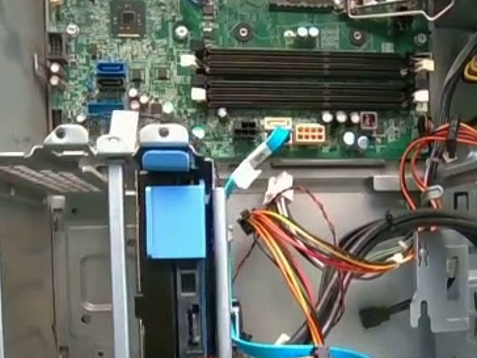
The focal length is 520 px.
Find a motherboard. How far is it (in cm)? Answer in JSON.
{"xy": [223, 33], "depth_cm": 32.8}
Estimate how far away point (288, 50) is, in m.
0.33
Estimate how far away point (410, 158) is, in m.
0.34
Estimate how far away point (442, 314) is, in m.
0.31
